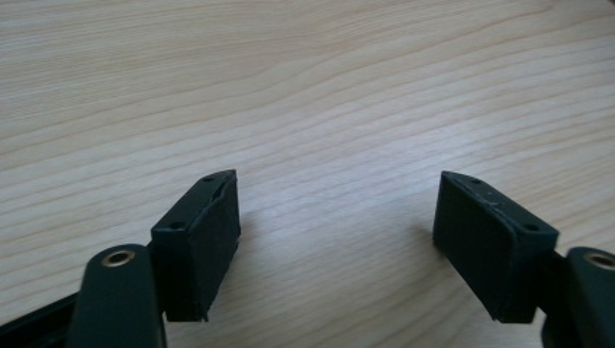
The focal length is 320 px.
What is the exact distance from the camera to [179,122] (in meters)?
0.13

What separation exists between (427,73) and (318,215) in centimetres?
8.8

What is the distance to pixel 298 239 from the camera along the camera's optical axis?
0.11 meters

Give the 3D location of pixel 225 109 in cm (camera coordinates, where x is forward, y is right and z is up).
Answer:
(13.6, -3.5, 2.8)

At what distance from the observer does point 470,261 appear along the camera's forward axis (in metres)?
0.08

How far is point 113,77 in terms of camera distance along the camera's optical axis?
0.472 ft

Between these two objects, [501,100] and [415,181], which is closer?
[415,181]

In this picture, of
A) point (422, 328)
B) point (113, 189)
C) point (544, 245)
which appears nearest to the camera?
point (544, 245)

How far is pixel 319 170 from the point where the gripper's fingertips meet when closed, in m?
0.01

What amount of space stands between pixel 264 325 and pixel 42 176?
102mm

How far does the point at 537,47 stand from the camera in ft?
0.52

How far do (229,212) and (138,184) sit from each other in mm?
54

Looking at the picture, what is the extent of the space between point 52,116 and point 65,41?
0.05 m

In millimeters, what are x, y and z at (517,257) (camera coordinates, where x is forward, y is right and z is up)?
(62, 42, -17)

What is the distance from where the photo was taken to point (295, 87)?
142mm

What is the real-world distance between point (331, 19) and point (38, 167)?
0.15 m

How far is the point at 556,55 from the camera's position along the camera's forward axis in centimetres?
15.4

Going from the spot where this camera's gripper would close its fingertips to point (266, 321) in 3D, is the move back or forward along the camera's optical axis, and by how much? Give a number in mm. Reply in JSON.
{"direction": "back", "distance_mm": 18}

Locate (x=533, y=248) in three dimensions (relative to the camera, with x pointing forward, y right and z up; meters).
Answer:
(0.061, 0.044, -0.015)

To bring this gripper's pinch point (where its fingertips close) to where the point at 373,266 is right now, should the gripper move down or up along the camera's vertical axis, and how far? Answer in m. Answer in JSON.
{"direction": "down", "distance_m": 0.023}

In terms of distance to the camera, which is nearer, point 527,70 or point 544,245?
point 544,245

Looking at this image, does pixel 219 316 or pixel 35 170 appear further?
pixel 35 170

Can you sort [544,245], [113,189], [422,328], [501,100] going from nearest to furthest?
[544,245] → [422,328] → [113,189] → [501,100]

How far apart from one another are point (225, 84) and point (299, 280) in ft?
0.30

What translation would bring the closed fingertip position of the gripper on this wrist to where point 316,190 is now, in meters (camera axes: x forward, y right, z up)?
(0.004, -0.006, 0.001)

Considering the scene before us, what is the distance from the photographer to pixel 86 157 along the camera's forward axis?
123 mm

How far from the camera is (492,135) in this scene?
130mm
